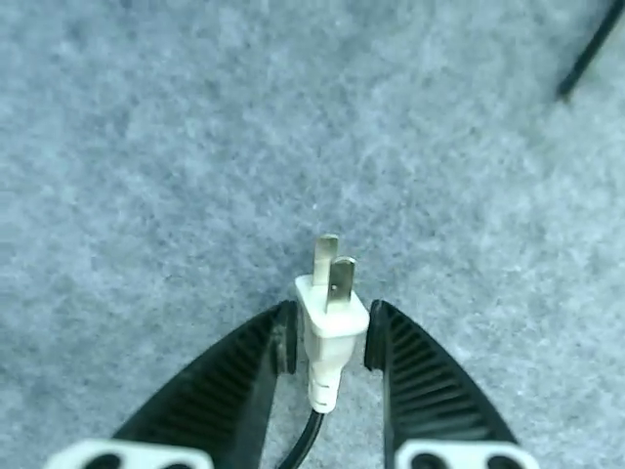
Between pixel <66, 390> and pixel <217, 405>, what's the distance (m)?
0.067 meters
What is the depth separation between pixel <297, 60> and pixel <66, 390>, the farther of the two (m)?
0.022 meters
the depth at pixel <15, 70> (m)?
0.102 meters
